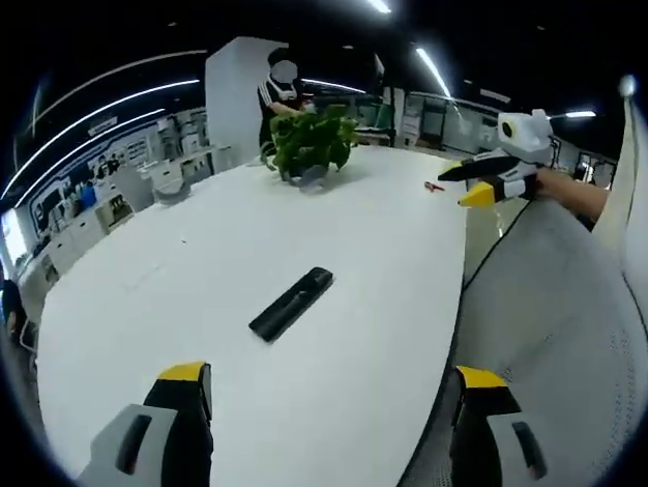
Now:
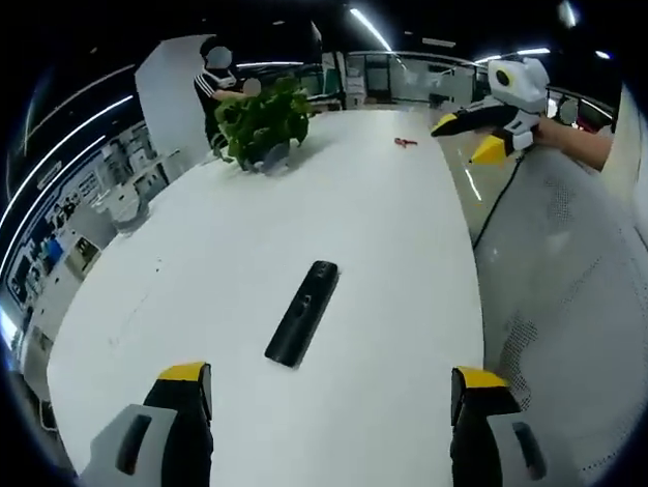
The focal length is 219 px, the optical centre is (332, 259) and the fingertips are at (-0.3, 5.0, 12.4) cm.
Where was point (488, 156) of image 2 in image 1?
[478, 201]
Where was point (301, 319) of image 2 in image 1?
[287, 309]
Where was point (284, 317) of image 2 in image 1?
[274, 303]
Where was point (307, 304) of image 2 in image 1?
[298, 297]
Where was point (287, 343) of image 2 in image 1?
[270, 324]
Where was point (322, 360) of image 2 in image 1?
[295, 344]
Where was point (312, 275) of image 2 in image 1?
[308, 277]
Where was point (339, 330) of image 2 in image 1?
[317, 324]
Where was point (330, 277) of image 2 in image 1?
[324, 282]
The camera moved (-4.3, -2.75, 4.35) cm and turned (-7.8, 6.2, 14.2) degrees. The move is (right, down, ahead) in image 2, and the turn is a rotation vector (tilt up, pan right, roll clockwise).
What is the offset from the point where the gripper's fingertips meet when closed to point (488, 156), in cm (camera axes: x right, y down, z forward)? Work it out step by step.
Match in image 1: (478, 201)
Lens distortion: too large to triangulate
Estimated depth ≈ 17.3 cm
Right of the camera ≈ 16.7 cm
Down from the camera ≈ -11.1 cm
Offset = (right, down, depth) - fingertips = (16.7, -11.1, 17.3) - (-0.3, 5.0, 12.4) = (17.0, -16.1, 4.9) cm
Between the fingers? no
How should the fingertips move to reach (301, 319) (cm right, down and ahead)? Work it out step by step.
Match in image 1: (287, 309)
Lens distortion: small
Without the rotation = (287, 309) rotated by (7.8, -6.2, -14.2) degrees = (273, 292)
Parallax in x = 273 - 301 = -28 px
Pixels from centre = 273 - 332 = -59 px
Depth = (focal length · move right - pixels from centre · move ahead) / parallax = (219 · (-4.3) - (-59) · 4.35) / (-28) = (-941.7 - (-256.65)) / (-28) = -685.05 / (-28) = 24.5 cm
Right of the camera ≈ -3.7 cm
Down from the camera ≈ 6.9 cm
Offset = (right, down, depth) - fingertips = (-3.7, 6.9, 24.5) - (-0.3, 5.0, 12.4) = (-3.4, 1.9, 12.1) cm
Between the fingers? no
